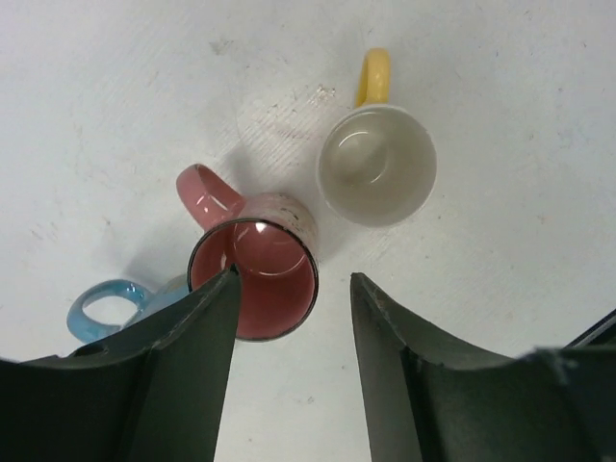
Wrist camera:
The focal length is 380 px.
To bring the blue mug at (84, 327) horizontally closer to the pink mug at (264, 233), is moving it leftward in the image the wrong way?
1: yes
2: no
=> 1: yes
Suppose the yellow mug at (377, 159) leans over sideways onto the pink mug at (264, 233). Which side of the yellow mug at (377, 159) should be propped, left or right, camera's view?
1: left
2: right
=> 1: left
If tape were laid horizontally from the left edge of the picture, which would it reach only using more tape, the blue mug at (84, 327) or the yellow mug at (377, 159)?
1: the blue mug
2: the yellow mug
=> 2: the yellow mug
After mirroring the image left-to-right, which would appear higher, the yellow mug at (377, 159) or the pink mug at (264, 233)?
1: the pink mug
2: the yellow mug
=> 2: the yellow mug
